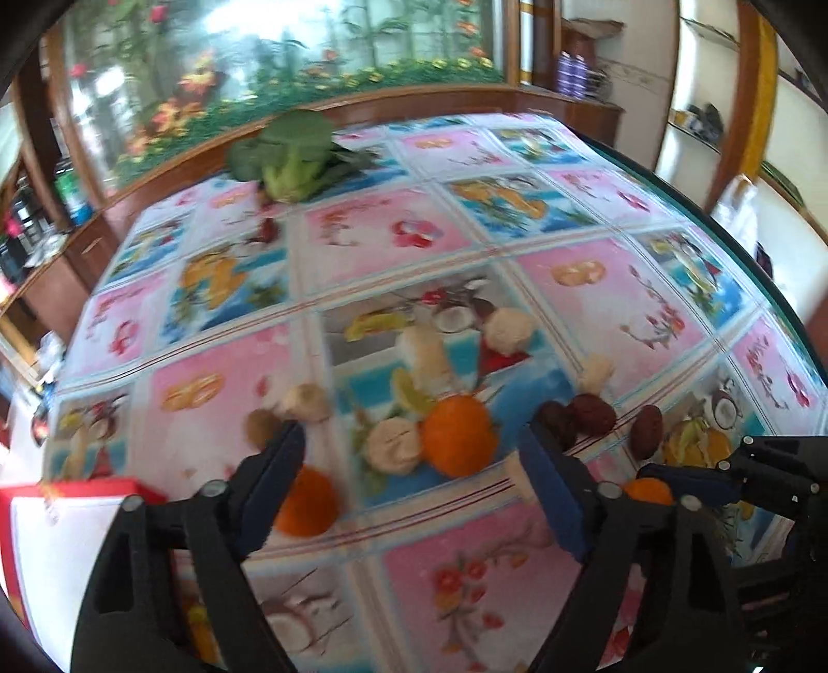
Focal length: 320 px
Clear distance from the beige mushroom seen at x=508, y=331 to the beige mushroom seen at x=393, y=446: 6.6 centimetres
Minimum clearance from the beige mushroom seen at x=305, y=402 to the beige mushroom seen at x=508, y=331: 9.1 centimetres
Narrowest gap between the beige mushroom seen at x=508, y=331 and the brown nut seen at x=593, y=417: 4.0 centimetres
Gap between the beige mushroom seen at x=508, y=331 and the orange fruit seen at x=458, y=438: 4.7 centimetres
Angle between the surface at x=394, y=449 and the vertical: 71°
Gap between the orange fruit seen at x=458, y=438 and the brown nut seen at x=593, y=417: 4.5 centimetres
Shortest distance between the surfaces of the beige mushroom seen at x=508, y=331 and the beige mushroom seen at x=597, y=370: 3.3 centimetres
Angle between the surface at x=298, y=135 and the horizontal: 53°
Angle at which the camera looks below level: 52°
